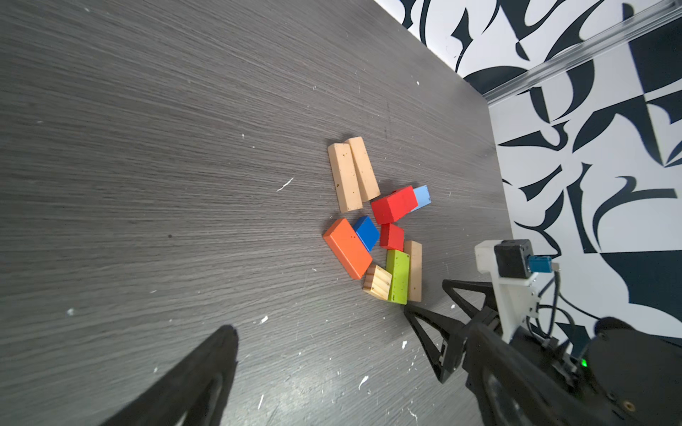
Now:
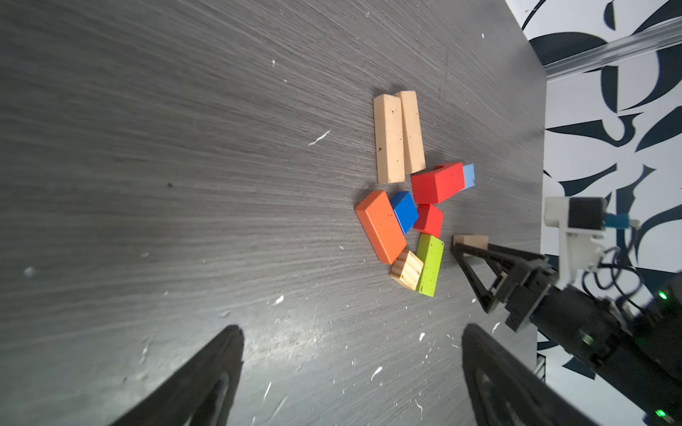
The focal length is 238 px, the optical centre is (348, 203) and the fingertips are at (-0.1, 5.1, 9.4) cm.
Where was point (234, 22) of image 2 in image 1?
[211, 114]
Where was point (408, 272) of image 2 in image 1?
[378, 284]
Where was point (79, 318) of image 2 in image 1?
[106, 345]
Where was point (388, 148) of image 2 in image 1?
[343, 184]
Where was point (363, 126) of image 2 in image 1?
[321, 169]
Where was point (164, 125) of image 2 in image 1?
[164, 193]
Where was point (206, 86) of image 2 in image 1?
[194, 161]
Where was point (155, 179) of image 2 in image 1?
[159, 233]
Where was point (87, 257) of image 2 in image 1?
[111, 297]
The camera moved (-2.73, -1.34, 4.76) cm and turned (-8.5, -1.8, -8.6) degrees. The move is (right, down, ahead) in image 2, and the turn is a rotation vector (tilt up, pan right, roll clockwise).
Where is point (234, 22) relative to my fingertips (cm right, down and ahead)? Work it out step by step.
Match in image 1: (211, 114)
Lens distortion: small, but non-square pixels can throw off triangulation
Estimated depth ~ 14.7 cm
Right of the camera ~ -7.1 cm
Down from the camera ~ -10.5 cm
Offset = (right, down, depth) - fingertips = (-7.1, -10.5, 14.7) - (-0.1, 5.1, 9.4) = (-7.0, -15.6, 5.3) cm
Is that point where the fingertips would close? no
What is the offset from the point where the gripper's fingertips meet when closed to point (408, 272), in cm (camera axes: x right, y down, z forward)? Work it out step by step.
Match in image 1: (378, 284)
Lens distortion: small
Corrected for the turn = (378, 284) rotated by (8.5, 1.8, 8.6) degrees = (375, 251)
Parallax in x = 375 - 408 = -33 px
Pixels from centre = 375 - 348 = 27 px
Depth = (focal length * move right - pixels from centre * move ahead) / parallax = (238 * (-2.73) - 27 * 4.76) / (-33) = (-649.74 - 128.52) / (-33) = -778.26 / (-33) = 23.6 cm
Right of the camera ~ 5.9 cm
Down from the camera ~ 6.4 cm
Offset = (right, down, depth) - fingertips = (5.9, 6.4, 23.6) - (-0.1, 5.1, 9.4) = (6.0, 1.3, 14.2) cm
Is that point where the fingertips would close? no
